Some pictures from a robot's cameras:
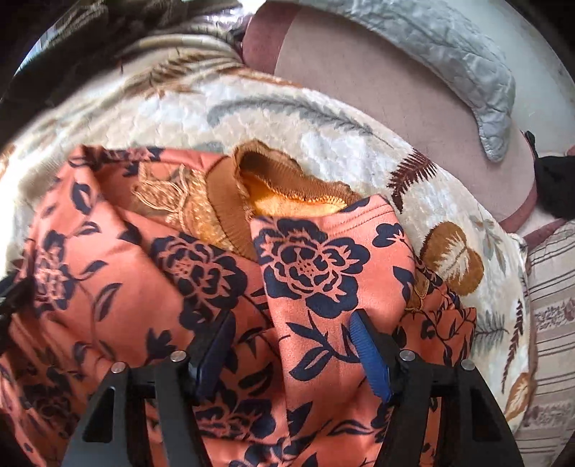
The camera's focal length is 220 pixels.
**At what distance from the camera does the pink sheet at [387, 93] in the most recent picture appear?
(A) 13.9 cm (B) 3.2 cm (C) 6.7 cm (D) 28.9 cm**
(D)

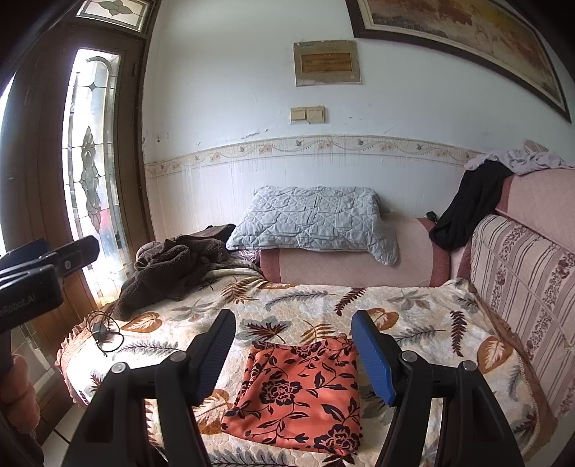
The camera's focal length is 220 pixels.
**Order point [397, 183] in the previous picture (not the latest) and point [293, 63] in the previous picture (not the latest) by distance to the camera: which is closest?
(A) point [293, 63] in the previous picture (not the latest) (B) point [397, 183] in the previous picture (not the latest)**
(B)

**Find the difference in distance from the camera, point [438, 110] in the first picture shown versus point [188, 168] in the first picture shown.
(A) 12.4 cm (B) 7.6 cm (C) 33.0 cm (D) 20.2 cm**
(A)

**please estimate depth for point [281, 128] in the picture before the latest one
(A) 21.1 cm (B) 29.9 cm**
(A)

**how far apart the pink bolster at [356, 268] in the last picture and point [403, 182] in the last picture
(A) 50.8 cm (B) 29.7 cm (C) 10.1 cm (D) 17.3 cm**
(A)

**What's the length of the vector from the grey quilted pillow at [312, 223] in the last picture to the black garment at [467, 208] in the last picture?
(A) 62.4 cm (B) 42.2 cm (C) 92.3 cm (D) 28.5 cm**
(A)

